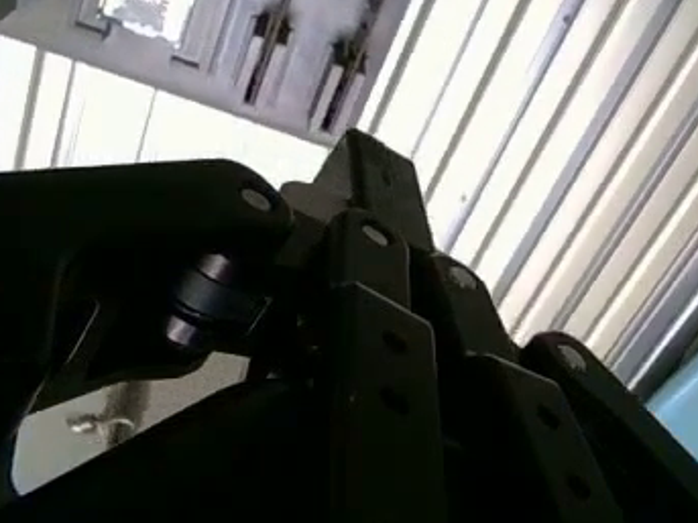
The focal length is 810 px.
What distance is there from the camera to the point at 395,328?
96 mm

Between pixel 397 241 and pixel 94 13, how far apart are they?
0.856 feet

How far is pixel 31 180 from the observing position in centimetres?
9.1

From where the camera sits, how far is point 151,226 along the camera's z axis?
9.6 cm

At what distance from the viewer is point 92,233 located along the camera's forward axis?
0.09m

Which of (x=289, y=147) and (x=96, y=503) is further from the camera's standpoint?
(x=289, y=147)

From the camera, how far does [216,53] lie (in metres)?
0.35

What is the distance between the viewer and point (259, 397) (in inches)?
3.45

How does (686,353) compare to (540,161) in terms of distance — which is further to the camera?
(686,353)

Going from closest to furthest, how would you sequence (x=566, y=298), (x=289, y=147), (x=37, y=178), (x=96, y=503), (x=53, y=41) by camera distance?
(x=96, y=503) → (x=37, y=178) → (x=53, y=41) → (x=289, y=147) → (x=566, y=298)

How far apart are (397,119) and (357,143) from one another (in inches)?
8.94

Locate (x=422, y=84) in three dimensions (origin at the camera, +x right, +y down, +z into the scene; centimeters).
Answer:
(3.3, -8.1, 36.6)

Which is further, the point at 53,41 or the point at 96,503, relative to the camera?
the point at 53,41

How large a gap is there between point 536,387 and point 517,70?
288 millimetres

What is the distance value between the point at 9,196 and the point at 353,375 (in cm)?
4.3

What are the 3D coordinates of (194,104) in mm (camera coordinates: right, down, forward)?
(-72, -73, 371)

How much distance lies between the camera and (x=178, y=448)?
0.08 meters

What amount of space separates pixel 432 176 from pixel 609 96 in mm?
90

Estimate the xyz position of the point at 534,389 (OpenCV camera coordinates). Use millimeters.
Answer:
(22, 15, 99)

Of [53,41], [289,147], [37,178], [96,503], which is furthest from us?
[289,147]

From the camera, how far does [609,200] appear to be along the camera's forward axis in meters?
0.40

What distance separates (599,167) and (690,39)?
71 mm

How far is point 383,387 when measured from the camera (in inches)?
3.33
